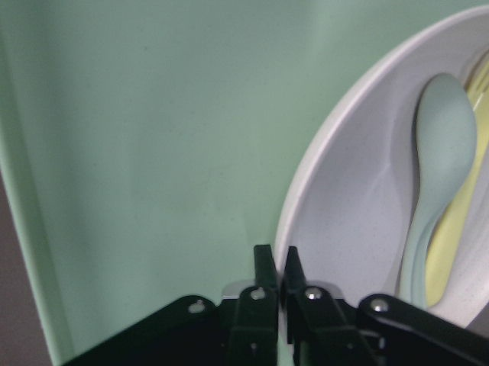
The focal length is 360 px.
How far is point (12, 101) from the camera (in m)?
0.117
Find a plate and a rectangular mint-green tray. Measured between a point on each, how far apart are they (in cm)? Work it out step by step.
Plate: pixel (348, 209), depth: about 18.6 cm
Rectangular mint-green tray: pixel (160, 121), depth: about 13.8 cm
Gap in the image plane: about 9.4 cm
Depth gap = 18.6 - 13.8 = 4.8 cm
Straight-line distance = sqrt(gap in the image plane^2 + depth gap^2) = sqrt(9.4^2 + 4.8^2) = 10.6 cm
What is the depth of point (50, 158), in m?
0.126
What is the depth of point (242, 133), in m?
0.155
